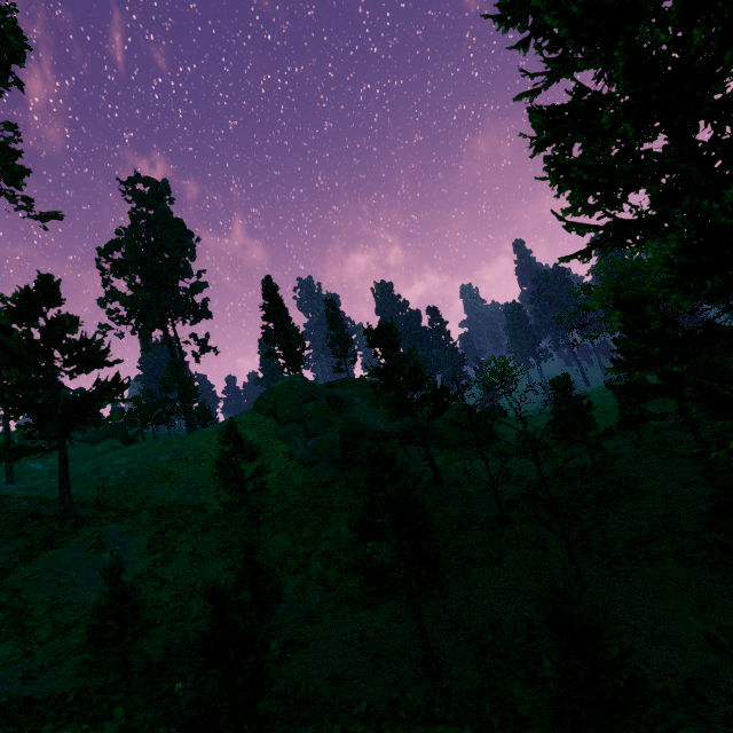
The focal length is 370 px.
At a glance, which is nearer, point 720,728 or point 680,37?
point 720,728

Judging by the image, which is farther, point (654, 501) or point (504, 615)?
point (654, 501)

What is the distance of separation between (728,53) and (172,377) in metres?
44.5

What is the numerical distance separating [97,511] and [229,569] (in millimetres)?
14631

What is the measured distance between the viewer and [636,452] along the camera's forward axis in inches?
924

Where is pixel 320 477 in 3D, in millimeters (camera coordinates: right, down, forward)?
(-3987, 9499, 31500)

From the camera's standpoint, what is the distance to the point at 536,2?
10.6 m

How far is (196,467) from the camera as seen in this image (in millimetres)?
32875

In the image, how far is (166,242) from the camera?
182 feet

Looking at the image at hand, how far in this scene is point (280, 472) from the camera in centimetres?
3209

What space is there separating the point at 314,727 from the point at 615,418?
40538 mm

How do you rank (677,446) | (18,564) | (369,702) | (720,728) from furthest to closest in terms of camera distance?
(677,446), (18,564), (369,702), (720,728)

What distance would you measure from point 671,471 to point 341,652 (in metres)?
17.6

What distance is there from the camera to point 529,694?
8.51 metres

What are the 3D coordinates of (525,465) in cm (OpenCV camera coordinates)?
(1204, 752, 2783)

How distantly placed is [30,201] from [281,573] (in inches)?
1292

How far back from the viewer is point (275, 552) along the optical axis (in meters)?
18.0

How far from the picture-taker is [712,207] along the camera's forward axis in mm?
7336

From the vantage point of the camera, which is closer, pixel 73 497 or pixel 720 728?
pixel 720 728

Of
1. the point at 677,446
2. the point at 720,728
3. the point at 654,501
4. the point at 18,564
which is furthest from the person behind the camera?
the point at 677,446

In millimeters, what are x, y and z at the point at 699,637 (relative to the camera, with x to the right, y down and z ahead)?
(8298, 6755, 9141)

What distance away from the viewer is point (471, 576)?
14.5 m

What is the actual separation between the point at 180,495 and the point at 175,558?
12648mm
